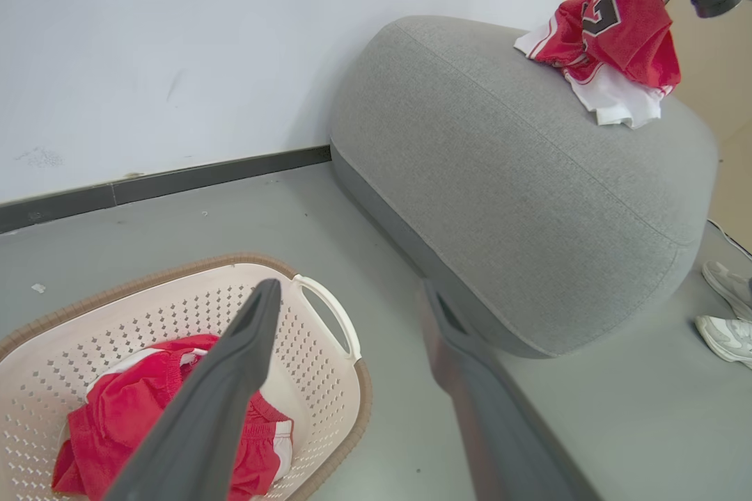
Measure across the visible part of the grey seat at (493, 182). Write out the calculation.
Actual size ≈ 55.5 cm
Endpoints: (331, 111), (689, 268)
Apparent size = √((689 - 331)² + (268 - 111)²) = 391 px
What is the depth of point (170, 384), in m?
0.334
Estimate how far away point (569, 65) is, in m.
0.432
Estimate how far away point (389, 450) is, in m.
0.434
